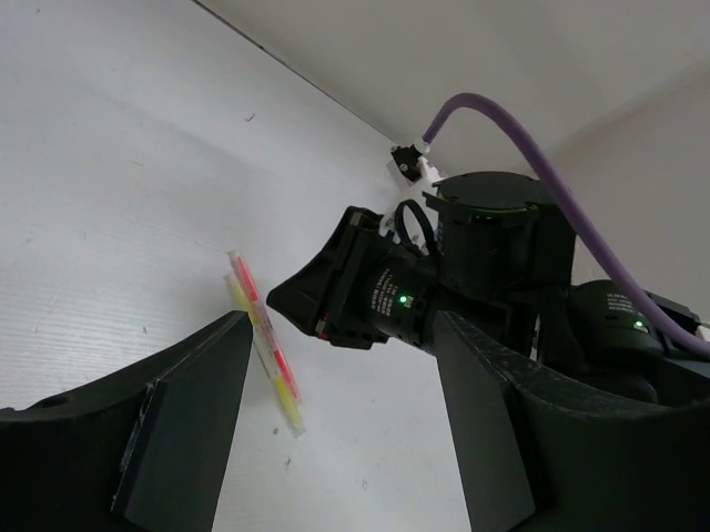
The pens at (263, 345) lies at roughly 375 mm from the camera.
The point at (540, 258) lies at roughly 219 mm from the camera.
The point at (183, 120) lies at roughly 421 mm from the camera.
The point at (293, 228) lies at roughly 472 mm from the camera.
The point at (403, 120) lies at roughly 754 mm from the camera.
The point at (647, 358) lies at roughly 205 mm from the camera.
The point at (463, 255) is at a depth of 225 mm.
